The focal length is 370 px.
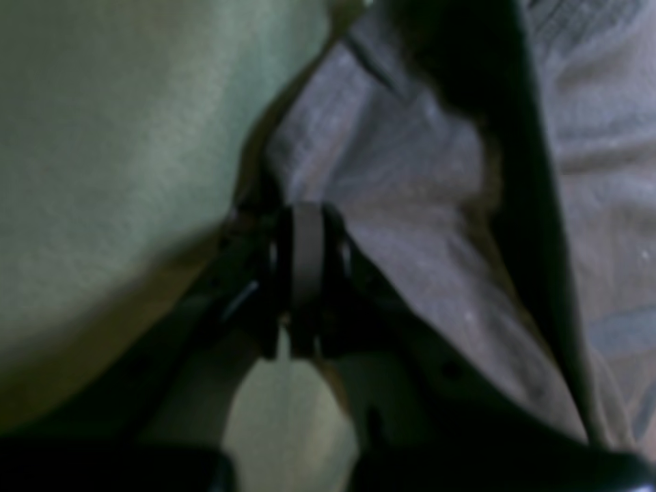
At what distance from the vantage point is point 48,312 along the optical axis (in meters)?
0.09

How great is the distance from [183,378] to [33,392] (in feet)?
0.21

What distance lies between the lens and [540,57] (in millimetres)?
158

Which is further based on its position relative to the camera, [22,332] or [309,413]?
[309,413]

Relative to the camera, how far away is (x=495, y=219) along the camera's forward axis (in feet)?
0.54

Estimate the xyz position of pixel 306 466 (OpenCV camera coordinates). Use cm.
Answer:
(-0.9, 8.5, 14.1)

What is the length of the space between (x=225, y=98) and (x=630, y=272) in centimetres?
26.8

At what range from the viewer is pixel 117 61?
0.298 ft

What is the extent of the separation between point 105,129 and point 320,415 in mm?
120

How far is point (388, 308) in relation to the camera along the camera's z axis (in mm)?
77

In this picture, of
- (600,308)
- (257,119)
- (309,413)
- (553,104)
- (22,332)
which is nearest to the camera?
(22,332)

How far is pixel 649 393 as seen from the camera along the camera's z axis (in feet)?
0.95

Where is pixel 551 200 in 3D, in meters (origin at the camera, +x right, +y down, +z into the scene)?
(0.095, -0.019, 0.169)

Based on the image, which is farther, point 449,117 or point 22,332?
point 449,117

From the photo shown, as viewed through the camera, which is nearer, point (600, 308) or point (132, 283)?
point (132, 283)

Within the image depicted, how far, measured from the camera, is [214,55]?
103 mm

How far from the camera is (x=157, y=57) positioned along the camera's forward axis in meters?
0.10

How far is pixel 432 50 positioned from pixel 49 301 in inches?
5.74

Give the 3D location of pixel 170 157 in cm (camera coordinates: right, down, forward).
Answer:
(-4.4, -2.5, 10.0)

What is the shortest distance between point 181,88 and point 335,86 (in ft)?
0.15

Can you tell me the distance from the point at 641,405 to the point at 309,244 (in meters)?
0.32

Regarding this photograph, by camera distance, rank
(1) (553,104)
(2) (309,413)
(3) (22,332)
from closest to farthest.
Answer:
1. (3) (22,332)
2. (2) (309,413)
3. (1) (553,104)

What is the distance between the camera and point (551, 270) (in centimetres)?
18.0
